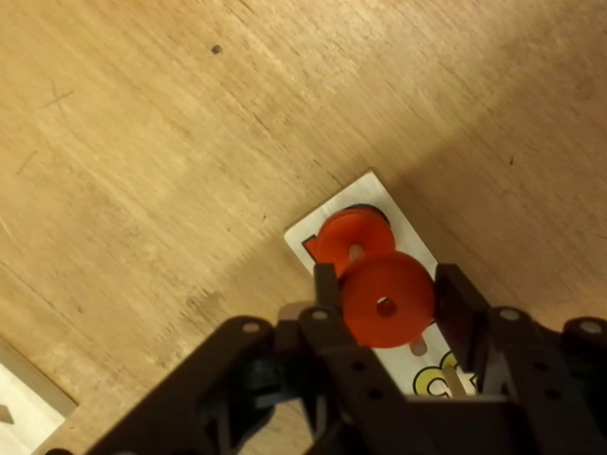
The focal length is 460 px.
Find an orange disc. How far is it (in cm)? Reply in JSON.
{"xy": [384, 282], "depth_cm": 16.0}
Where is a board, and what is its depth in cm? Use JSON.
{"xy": [426, 373], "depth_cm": 24.8}
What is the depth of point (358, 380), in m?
0.092
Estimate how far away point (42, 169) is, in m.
0.238
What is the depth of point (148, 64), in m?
0.222
